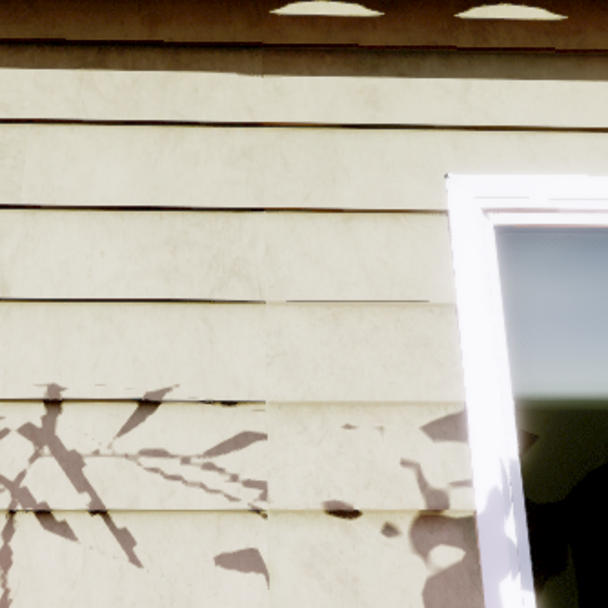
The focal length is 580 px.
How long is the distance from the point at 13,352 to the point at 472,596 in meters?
1.24

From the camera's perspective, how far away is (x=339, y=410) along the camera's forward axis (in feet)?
4.96

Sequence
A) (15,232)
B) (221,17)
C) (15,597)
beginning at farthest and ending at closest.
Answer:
1. (221,17)
2. (15,232)
3. (15,597)

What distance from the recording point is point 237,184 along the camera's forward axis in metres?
1.55

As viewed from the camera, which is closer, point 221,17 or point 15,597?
point 15,597

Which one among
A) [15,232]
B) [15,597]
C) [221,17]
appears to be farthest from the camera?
[221,17]

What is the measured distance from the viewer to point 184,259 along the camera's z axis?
1497 mm

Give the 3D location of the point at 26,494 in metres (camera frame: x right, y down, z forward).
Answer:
(-0.66, 0.45, 1.35)

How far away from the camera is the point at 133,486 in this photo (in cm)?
140

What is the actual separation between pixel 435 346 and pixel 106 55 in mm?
1211

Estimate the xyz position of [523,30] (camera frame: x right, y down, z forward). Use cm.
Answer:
(64, -82, 175)

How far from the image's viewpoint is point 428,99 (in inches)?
65.7

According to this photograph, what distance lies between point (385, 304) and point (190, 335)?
51cm

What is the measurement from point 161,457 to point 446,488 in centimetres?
69

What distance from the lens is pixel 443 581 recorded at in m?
1.48

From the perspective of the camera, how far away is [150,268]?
148 centimetres

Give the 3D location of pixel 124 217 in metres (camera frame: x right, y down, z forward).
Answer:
(-0.48, -0.23, 1.50)

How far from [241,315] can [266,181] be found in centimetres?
37

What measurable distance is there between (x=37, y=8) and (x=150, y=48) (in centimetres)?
35

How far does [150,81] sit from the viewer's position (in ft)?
5.11

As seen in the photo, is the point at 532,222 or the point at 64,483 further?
the point at 532,222

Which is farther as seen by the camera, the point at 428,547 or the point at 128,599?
the point at 428,547

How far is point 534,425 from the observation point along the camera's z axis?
5.35 feet
